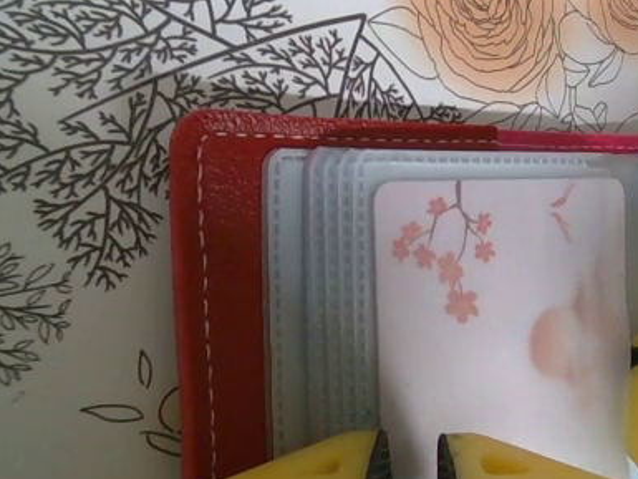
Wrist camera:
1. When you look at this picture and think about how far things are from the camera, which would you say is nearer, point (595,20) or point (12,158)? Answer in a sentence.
Point (12,158) is closer.
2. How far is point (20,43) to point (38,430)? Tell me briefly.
Just about 5 centimetres.
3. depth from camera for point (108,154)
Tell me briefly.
Close to 9 centimetres.
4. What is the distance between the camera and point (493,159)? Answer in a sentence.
The camera is 10 centimetres from point (493,159).
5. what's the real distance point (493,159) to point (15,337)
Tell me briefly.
approx 7 centimetres
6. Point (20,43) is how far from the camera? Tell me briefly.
About 9 centimetres.
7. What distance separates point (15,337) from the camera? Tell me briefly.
Roughly 9 centimetres.
